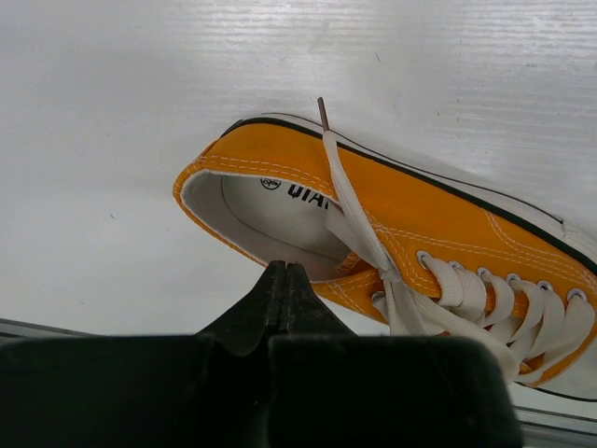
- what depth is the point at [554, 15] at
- 159 mm.
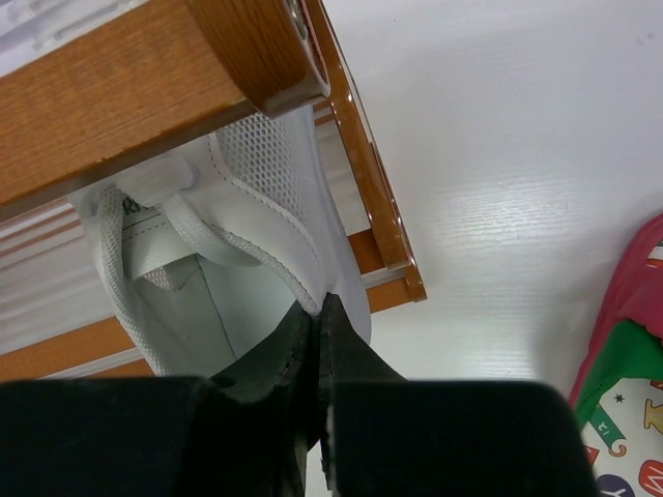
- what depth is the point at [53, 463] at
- 30 mm.
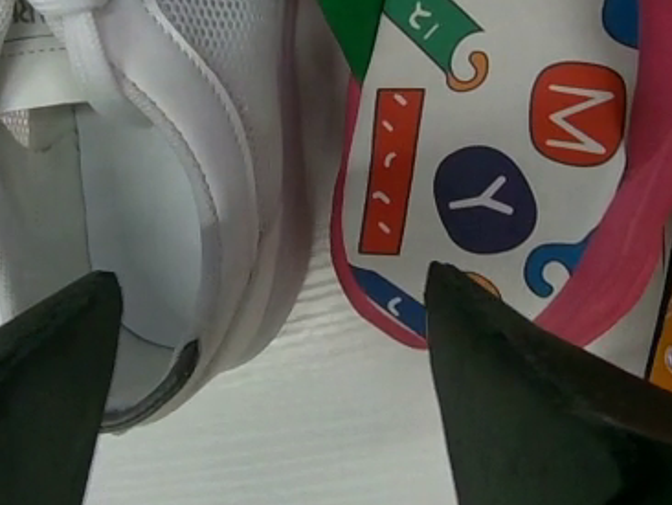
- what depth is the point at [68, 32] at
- 139 mm.
